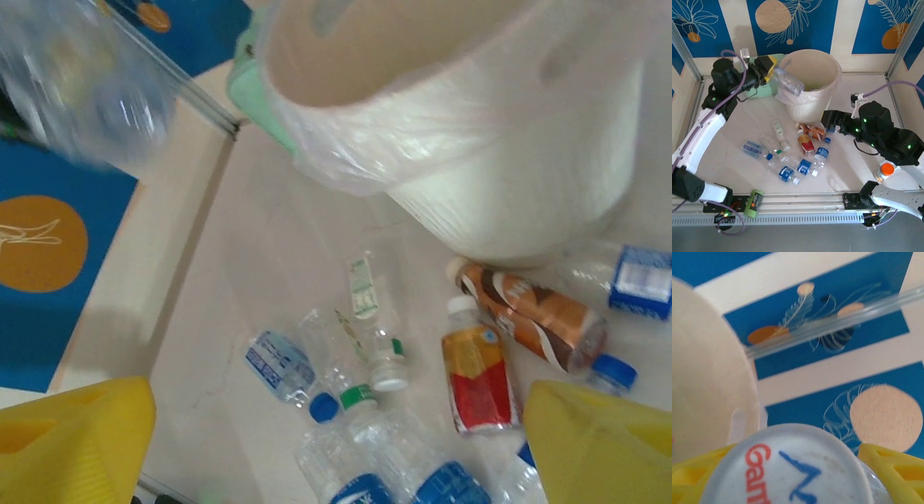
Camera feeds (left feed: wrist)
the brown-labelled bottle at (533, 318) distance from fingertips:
31.5 cm
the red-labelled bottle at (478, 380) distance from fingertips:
31.0 cm
